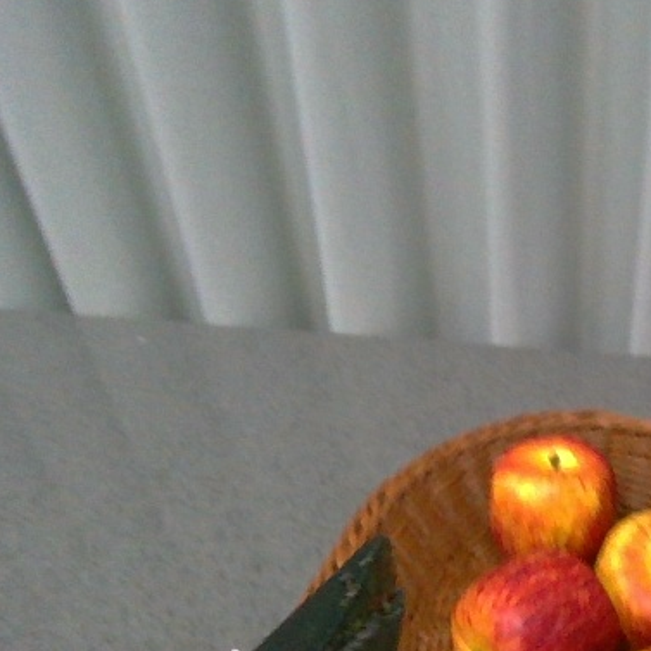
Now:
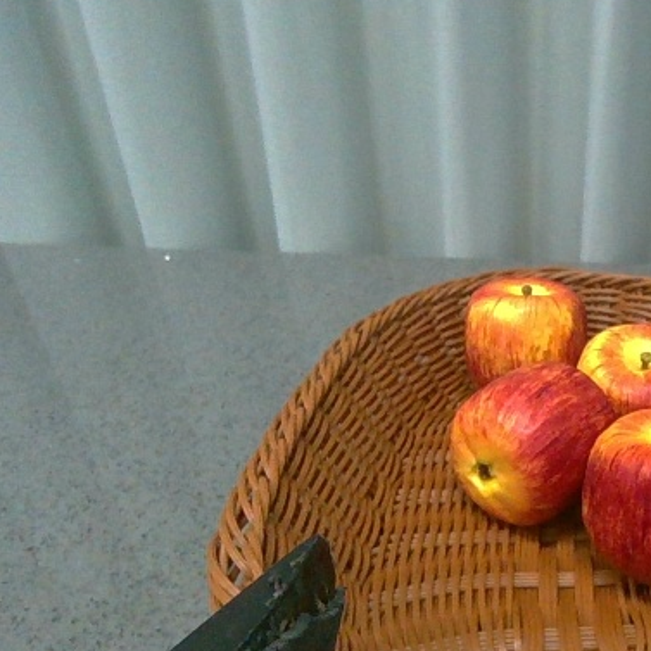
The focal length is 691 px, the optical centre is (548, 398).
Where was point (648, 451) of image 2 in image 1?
out of view
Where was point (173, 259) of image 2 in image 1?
[230, 340]
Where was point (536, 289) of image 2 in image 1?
[563, 457]
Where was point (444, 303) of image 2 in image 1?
[472, 452]
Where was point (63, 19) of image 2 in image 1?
[136, 113]
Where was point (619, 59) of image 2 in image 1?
out of view
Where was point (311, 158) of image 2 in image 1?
[362, 246]
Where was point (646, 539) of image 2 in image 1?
out of view
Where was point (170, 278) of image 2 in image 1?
[223, 365]
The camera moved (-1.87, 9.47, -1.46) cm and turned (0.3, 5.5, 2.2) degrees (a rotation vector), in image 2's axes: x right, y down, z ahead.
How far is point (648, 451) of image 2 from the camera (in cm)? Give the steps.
Same point in image 1: out of view, so can't triangulate
Estimated depth ≈ 25.4 cm
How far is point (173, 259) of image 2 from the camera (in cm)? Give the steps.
Same point in image 1: (230, 340)
Lens distortion: small
Without the rotation = (230, 340) rotated by (-0.3, -5.5, -2.2) degrees = (144, 355)
Parallax in y = 355 - 259 = 96 px
Pixels from centre = 355 - 398 = -43 px
Depth = (focal length * move down - pixels from centre * move ahead) / parallax = (691 * 9.47 - (-43) * (-1.46)) / 96 = (6543.77 - 62.78) / 96 = 6480.99 / 96 = 67.5 cm
